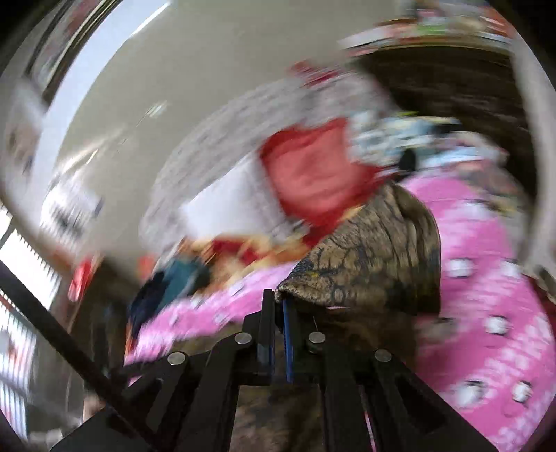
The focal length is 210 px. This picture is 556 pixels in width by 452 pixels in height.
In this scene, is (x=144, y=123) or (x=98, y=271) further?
(x=98, y=271)

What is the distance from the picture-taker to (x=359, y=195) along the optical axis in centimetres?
56.2

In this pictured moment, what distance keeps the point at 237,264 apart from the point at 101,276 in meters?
1.711

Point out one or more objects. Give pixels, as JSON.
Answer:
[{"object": "blanket", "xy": [486, 278]}, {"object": "camouflage garment", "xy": [368, 250]}]

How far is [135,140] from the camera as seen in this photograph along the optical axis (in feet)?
3.102

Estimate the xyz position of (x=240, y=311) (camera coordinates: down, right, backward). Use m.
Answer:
(0.180, -0.083, -0.506)

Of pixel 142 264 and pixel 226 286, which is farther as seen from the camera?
pixel 142 264

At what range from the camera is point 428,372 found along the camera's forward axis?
0.667 feet

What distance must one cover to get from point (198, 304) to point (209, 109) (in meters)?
0.897

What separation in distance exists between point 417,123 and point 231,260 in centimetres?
75.9

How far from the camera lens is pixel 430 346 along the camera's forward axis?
0.223m

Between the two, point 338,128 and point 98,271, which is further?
point 98,271

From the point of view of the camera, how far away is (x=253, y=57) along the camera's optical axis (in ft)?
2.418

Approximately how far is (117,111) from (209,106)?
57.6cm

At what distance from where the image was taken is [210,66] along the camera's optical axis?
29.49 inches

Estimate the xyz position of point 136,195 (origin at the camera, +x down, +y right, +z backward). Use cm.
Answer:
(-28.8, -91.1, -117.4)

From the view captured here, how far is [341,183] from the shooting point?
59.1 cm

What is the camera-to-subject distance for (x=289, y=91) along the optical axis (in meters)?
0.658
